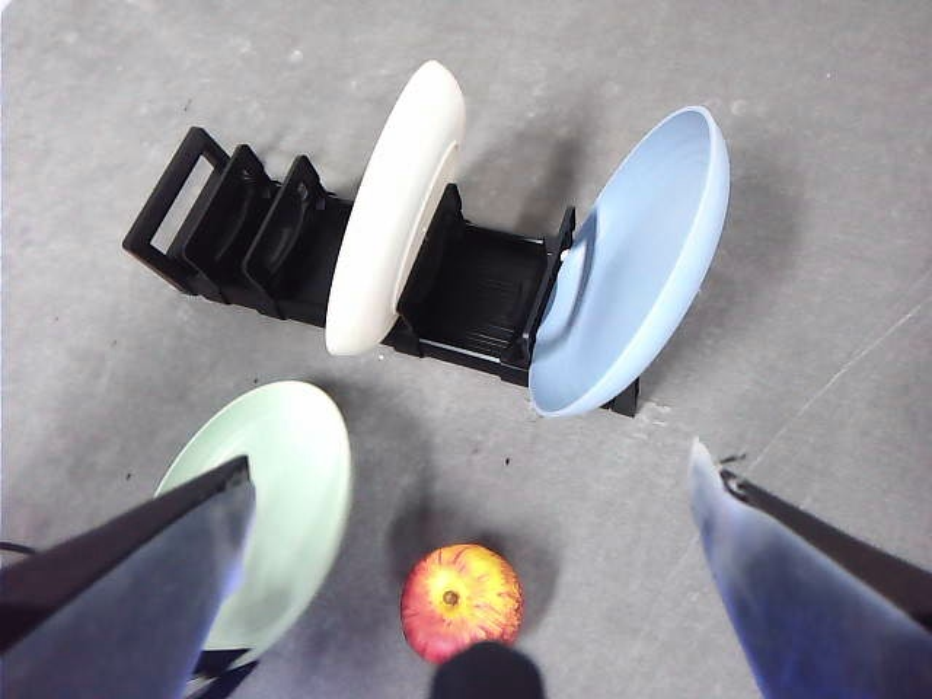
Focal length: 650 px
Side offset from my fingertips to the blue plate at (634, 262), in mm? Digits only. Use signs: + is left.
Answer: -98
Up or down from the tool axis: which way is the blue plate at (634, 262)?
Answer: down
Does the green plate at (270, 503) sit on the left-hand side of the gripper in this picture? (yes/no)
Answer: Yes.
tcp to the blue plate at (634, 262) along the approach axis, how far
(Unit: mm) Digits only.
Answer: 285
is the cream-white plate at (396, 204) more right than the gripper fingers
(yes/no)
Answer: No.
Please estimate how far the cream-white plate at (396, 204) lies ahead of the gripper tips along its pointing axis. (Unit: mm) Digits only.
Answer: 217
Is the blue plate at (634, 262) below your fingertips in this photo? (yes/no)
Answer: No.
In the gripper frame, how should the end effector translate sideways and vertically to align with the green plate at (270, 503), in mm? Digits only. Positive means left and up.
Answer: [150, -207]
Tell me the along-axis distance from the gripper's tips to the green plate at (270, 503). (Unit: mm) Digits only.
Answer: 291
